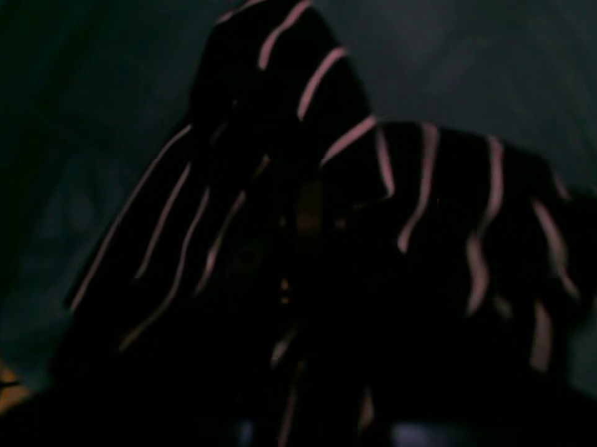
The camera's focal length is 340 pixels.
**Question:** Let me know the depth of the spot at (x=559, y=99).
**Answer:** 0.172 m.

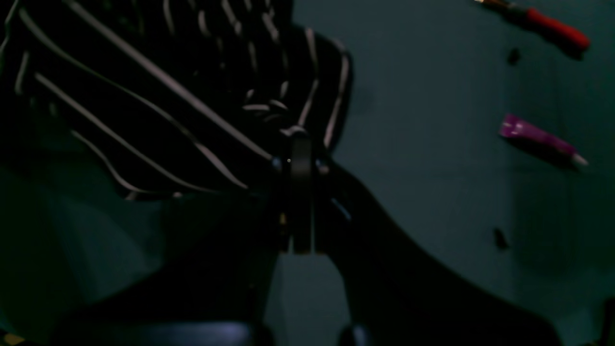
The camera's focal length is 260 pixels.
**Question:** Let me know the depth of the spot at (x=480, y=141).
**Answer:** 0.251 m.

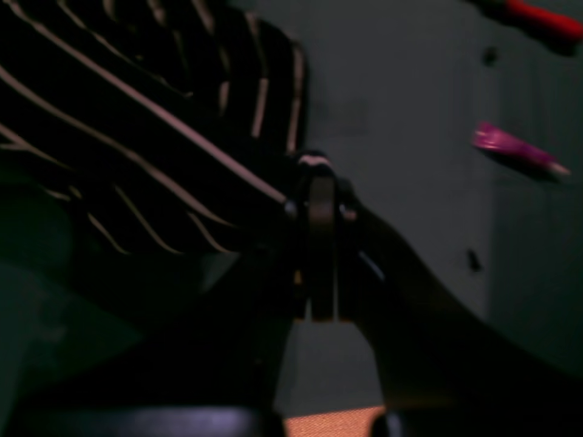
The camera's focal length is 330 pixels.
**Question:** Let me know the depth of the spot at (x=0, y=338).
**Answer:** 0.214 m.

